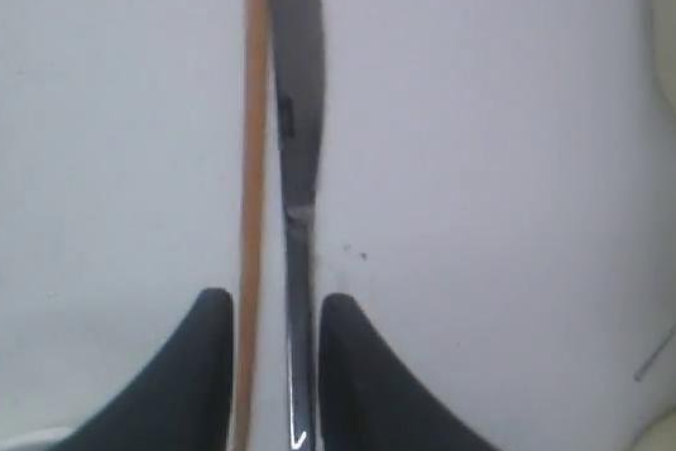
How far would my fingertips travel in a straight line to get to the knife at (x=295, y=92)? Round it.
11 centimetres, roughly.
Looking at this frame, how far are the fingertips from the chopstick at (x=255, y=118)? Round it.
Roughly 11 centimetres.
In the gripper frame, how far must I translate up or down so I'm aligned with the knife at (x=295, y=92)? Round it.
In gripper coordinates, the vertical correction needed to align with the knife at (x=295, y=92) is 3 centimetres up.
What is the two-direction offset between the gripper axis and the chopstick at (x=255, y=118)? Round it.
You'd move 1 centimetre to the left and 3 centimetres up.
